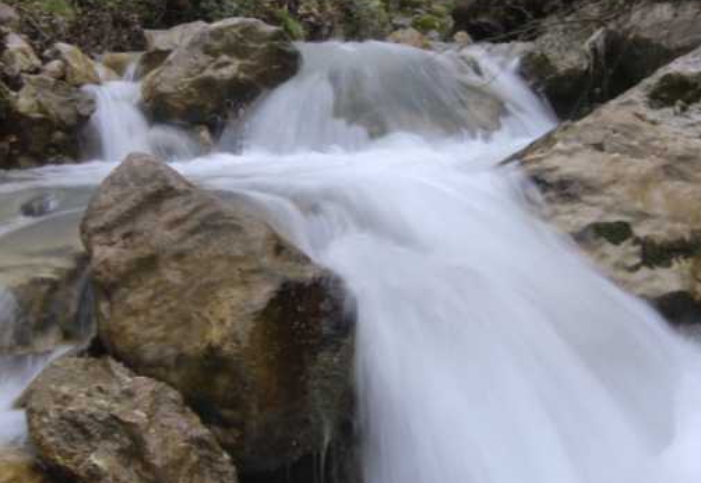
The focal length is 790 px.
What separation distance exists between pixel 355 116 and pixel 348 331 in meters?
4.46

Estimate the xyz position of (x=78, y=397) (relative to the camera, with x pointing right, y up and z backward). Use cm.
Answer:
(-97, -55, -269)

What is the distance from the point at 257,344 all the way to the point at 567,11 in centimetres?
748

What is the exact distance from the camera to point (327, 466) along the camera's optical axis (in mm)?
3306

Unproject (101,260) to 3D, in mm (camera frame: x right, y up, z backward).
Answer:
(-1061, -83, -3235)

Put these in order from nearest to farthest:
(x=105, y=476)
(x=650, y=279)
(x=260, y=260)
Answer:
1. (x=105, y=476)
2. (x=260, y=260)
3. (x=650, y=279)

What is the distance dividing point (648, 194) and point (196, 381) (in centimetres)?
291

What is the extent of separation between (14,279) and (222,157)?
344cm

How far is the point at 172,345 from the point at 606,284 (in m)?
2.44

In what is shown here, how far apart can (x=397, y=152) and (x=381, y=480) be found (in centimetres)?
410

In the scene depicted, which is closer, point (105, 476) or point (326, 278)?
point (105, 476)

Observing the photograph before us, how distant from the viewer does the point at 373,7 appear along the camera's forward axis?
12181 mm

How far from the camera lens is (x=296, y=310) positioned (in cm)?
311

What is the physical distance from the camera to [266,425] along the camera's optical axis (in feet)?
9.92

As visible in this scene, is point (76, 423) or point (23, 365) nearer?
point (76, 423)

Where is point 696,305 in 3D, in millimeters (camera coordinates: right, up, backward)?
(1774, -341, -4268)

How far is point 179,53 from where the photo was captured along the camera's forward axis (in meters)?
7.38

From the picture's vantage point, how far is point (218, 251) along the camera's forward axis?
317 centimetres

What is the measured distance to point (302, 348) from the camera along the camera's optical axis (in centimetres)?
311

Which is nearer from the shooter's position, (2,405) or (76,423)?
(76,423)

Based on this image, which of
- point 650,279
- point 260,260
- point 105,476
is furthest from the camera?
point 650,279

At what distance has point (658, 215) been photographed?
4.51 m

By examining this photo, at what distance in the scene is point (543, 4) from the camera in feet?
32.6
